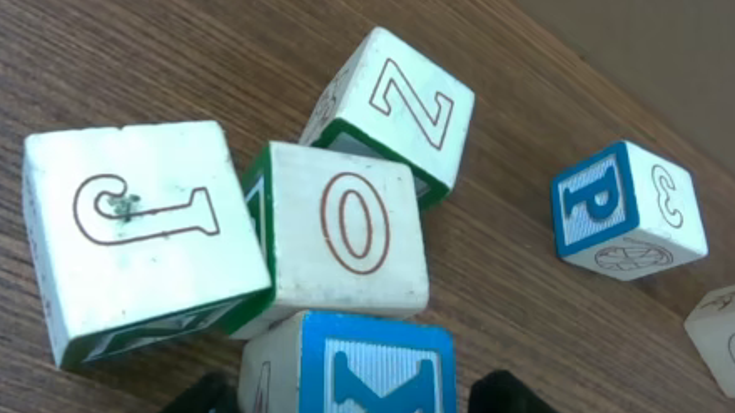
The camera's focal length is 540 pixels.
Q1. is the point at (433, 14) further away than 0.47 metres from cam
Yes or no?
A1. No.

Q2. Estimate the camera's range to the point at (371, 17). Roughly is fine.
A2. Roughly 17 centimetres.

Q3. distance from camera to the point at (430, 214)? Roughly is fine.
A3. Roughly 15 centimetres.

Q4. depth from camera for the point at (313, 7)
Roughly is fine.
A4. Roughly 16 centimetres.

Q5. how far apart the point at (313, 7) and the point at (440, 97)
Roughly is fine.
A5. Roughly 6 centimetres.

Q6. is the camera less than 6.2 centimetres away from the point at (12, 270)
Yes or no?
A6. No.

